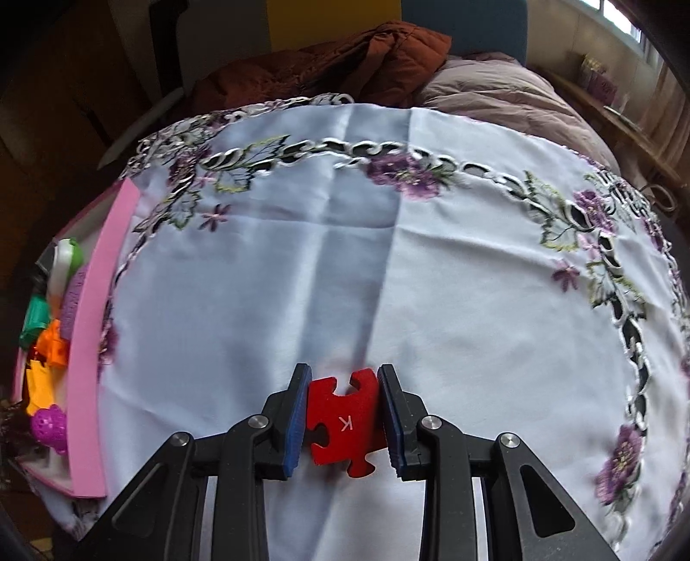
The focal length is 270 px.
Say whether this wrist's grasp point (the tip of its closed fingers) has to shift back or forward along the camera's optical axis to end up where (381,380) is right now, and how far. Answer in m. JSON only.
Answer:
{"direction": "back", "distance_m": 0.019}

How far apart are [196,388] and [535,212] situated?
10.69 inches

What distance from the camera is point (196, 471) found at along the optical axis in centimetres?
6.1

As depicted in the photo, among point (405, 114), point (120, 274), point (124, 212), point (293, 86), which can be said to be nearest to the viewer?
point (120, 274)

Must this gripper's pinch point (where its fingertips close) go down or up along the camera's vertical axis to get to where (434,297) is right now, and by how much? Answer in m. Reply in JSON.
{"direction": "up", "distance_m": 0.039}

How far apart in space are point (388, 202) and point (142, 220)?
0.790 ft

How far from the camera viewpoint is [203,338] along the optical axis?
0.462 ft

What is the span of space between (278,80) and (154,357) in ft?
1.928

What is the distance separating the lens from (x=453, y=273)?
14.8cm

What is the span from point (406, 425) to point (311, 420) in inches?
1.72

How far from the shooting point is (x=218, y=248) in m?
0.168

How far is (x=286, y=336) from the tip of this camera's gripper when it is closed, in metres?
0.038

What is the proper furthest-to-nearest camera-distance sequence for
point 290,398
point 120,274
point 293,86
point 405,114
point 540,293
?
point 293,86, point 405,114, point 120,274, point 540,293, point 290,398

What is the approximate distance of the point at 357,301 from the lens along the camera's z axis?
14.5cm

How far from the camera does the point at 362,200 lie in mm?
178

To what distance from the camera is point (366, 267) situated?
0.154 m

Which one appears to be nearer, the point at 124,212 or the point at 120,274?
the point at 120,274

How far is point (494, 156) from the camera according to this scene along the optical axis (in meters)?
0.197

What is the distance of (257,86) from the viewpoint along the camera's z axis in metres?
0.417

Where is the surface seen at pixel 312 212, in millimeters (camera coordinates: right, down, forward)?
(-22, -61, 175)

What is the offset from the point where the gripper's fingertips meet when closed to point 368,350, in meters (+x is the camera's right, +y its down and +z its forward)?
(0.012, -0.012, 0.003)

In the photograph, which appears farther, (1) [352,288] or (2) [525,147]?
(2) [525,147]

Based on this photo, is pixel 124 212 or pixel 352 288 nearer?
pixel 352 288

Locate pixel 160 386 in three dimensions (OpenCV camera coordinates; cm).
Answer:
(-11.2, 5.2, 12.8)

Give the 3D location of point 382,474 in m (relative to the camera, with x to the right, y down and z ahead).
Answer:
(0.018, 0.082, 0.105)

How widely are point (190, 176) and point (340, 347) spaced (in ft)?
0.745

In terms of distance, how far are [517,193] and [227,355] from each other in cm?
24.6
